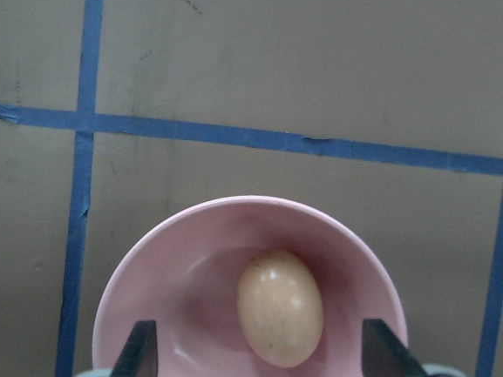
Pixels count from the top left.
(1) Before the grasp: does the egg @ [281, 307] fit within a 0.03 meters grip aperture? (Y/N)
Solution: N
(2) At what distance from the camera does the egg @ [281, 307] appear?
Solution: 19.2 centimeters
